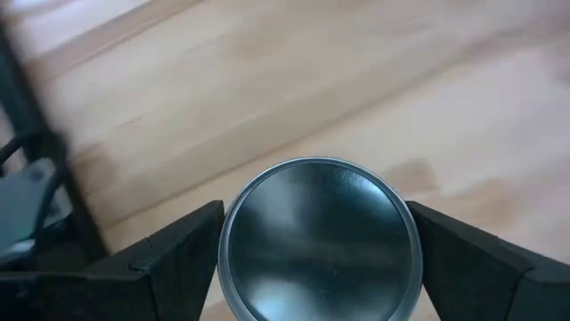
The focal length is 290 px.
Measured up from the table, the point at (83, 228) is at 2.0 centimeters.
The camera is 25.7 centimeters above the table.
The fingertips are 14.8 centimeters off the table.
